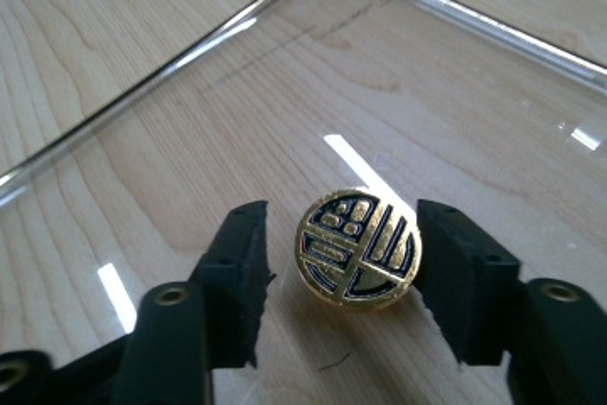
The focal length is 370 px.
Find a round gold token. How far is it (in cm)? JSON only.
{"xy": [358, 242], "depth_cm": 9.4}
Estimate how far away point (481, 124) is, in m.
0.141
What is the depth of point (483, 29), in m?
0.164
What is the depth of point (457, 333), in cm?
7.4
